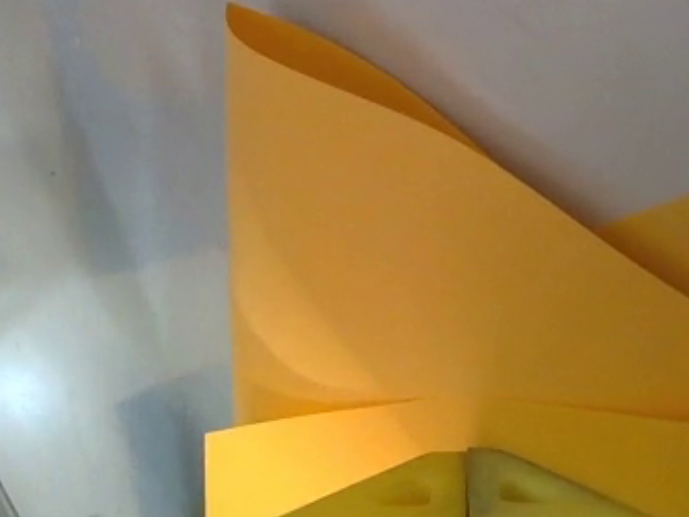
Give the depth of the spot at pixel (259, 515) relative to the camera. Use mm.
130
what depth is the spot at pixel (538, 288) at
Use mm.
78
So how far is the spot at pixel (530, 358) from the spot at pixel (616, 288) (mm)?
15
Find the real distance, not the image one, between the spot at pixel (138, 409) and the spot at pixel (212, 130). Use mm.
120
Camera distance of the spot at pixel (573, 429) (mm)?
80
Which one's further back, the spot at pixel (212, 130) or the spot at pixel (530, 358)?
spot at pixel (212, 130)
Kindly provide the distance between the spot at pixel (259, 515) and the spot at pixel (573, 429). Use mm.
65
